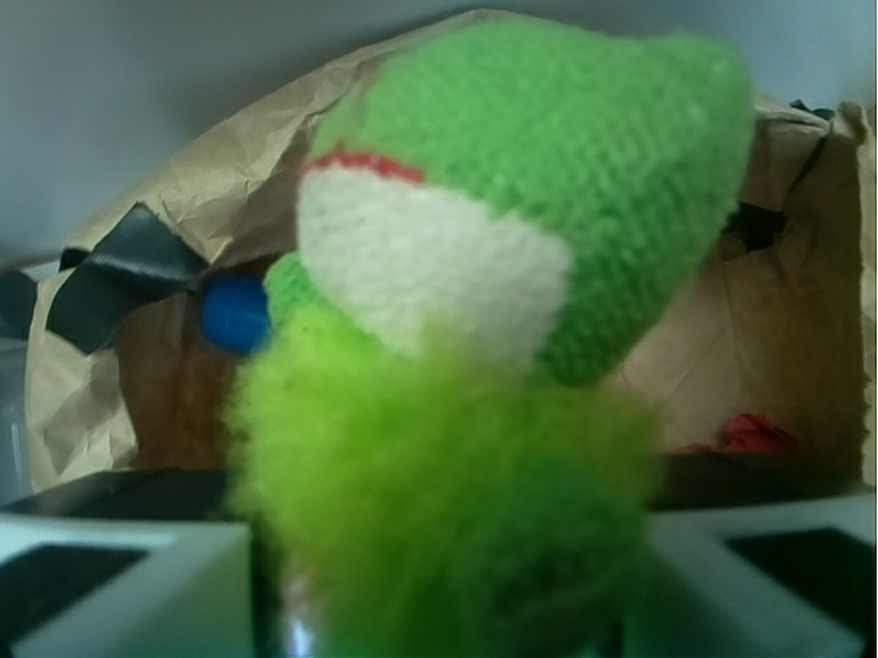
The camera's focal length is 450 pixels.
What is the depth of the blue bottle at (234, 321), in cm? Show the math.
Actual span: about 3.4 cm
Endpoints: (234, 274), (234, 352)
Span in the image = 352 - 274 = 78 px
Distance from the camera = focal length * actual span / span in the image = 450 * 3.4 / 78 = 19.6 cm
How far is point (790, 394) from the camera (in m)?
0.173
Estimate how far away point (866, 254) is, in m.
0.084
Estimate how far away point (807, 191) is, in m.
0.112
